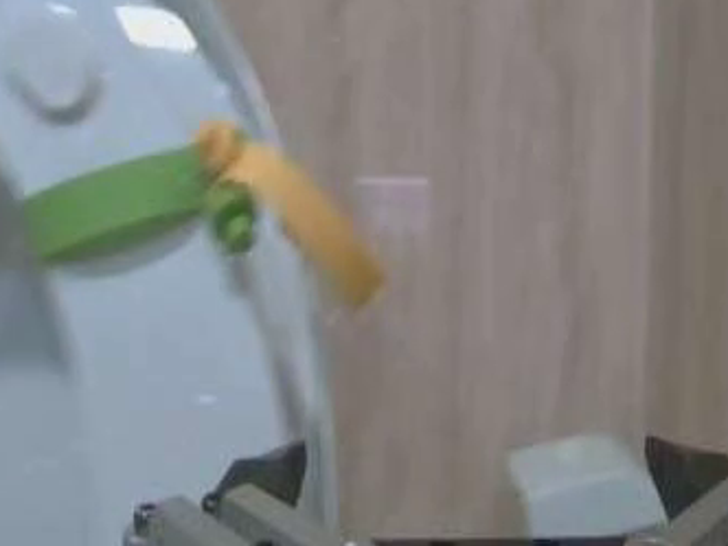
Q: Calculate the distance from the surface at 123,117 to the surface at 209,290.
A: Around 2.8 inches.
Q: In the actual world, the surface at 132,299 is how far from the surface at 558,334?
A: Around 17.4 inches.
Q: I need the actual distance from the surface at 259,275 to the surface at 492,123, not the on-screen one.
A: Around 15.4 inches.
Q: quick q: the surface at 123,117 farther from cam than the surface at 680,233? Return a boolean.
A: False
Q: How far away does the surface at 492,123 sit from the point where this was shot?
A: Around 25.8 inches.
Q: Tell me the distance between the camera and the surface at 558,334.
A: Around 25.6 inches.
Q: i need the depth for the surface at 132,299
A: Around 12.1 inches.
